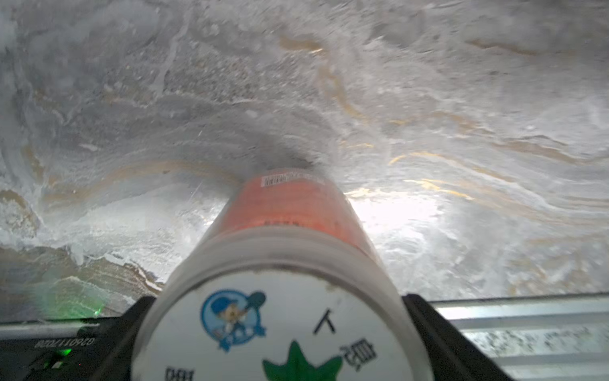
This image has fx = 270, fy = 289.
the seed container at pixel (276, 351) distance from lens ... 0.064 metres
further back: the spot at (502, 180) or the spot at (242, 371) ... The spot at (502, 180)
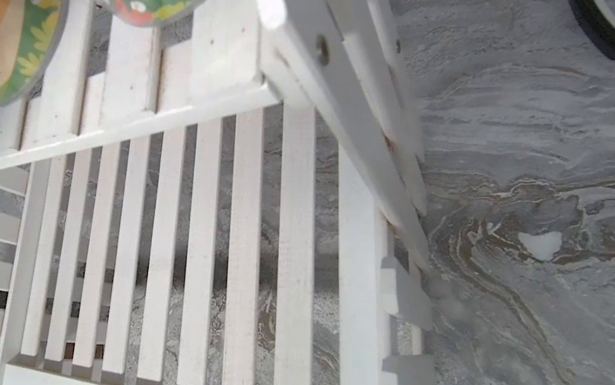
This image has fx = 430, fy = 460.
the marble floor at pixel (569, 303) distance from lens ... 0.324 metres
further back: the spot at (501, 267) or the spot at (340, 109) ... The spot at (501, 267)
